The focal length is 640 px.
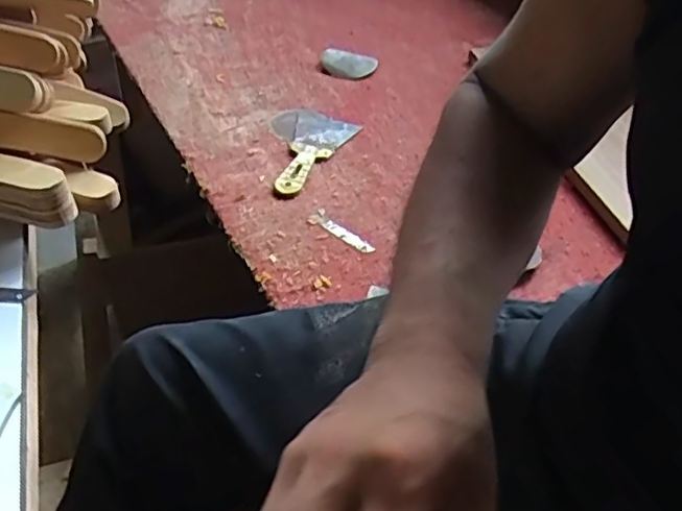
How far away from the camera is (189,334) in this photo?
1.784 feet

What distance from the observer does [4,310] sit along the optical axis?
58.2cm

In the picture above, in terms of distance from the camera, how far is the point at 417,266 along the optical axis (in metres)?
0.340

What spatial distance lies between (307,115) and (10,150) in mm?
456

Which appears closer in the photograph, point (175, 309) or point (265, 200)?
point (265, 200)

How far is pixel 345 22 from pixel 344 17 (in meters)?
0.022

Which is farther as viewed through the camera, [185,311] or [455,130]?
[185,311]

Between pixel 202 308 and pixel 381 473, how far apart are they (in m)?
0.938

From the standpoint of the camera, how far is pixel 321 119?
0.987 m

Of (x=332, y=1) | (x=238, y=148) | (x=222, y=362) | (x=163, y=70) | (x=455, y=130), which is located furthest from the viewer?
(x=332, y=1)

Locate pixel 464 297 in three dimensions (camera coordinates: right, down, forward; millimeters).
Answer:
(61, 21, 318)

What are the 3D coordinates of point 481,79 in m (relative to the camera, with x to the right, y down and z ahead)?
(0.088, -0.110, 0.403)

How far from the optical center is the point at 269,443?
0.459 m

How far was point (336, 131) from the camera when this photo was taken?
0.953 m

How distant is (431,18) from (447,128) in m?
0.991

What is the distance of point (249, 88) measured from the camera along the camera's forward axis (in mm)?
1050

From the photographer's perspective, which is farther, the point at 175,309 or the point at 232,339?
the point at 175,309

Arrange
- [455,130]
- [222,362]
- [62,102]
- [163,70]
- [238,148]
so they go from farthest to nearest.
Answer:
[163,70] → [238,148] → [62,102] → [222,362] → [455,130]

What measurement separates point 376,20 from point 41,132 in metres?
0.793

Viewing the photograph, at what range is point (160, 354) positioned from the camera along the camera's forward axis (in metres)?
0.527

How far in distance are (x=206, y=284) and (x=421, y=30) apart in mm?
641

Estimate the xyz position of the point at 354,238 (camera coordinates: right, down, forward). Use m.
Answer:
(0.017, -0.021, 0.781)

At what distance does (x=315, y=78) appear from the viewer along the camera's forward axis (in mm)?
1084
